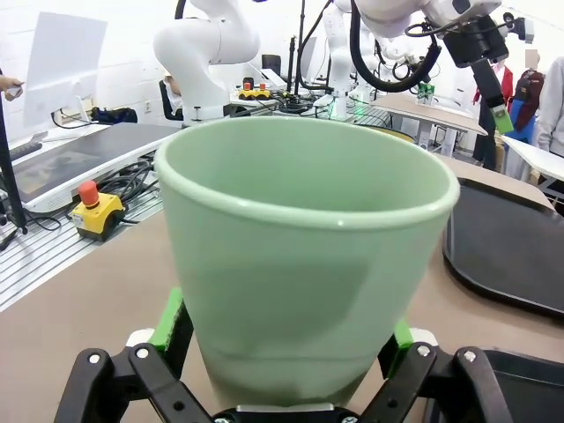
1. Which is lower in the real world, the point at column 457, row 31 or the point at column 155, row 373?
the point at column 155, row 373
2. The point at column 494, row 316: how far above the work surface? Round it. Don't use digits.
zero centimetres
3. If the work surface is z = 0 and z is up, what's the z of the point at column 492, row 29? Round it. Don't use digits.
twenty-eight centimetres
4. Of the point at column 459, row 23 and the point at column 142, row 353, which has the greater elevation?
the point at column 459, row 23
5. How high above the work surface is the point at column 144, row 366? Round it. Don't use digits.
ten centimetres
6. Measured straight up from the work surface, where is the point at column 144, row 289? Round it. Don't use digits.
zero centimetres
